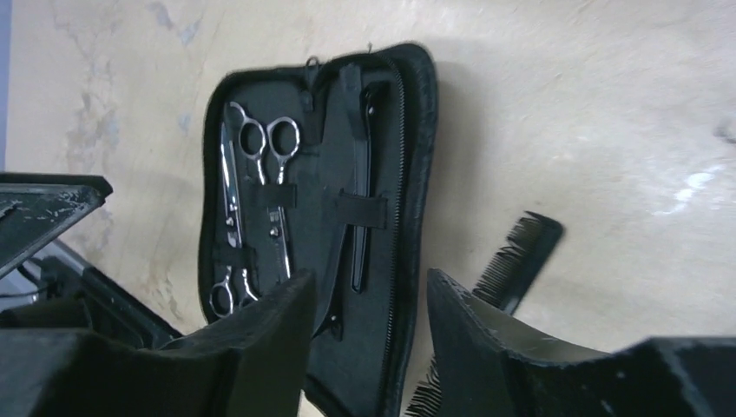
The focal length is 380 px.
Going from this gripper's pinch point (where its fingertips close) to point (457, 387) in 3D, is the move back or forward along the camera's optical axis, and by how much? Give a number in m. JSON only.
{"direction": "back", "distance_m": 0.054}

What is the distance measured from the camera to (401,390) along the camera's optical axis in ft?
0.616

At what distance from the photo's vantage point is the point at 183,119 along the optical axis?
0.308m

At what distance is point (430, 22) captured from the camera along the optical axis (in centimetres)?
20.5

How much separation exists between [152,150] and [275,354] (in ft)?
1.030

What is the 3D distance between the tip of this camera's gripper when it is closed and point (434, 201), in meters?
0.080

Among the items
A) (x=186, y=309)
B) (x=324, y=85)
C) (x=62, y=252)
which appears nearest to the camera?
(x=324, y=85)

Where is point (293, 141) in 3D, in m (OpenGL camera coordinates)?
(-0.053, 0.048, -0.247)

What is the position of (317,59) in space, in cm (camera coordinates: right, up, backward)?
(-3.7, 9.9, -24.1)

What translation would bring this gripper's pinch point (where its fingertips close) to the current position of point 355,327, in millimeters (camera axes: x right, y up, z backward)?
(-10, -40, -71)

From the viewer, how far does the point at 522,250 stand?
0.628 ft

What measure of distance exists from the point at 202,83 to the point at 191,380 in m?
0.298

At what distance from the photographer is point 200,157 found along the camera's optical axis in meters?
0.302

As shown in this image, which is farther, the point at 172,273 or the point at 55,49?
the point at 55,49

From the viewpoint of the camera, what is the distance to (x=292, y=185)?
0.248m

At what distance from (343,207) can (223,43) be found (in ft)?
0.565

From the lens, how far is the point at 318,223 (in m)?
0.244

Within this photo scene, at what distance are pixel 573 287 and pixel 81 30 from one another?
1.587 ft

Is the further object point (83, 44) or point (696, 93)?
point (83, 44)

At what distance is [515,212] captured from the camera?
192 mm

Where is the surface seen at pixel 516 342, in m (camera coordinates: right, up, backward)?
(0.029, -0.026, -0.076)

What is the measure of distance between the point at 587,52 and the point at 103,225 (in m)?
0.437

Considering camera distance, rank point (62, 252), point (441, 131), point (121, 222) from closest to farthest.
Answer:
1. point (441, 131)
2. point (121, 222)
3. point (62, 252)

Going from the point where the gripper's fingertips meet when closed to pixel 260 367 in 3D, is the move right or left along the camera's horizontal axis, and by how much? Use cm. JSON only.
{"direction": "left", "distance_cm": 2.1}

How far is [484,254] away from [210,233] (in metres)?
0.206

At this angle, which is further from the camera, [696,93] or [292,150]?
[292,150]

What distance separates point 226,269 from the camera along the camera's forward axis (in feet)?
0.931
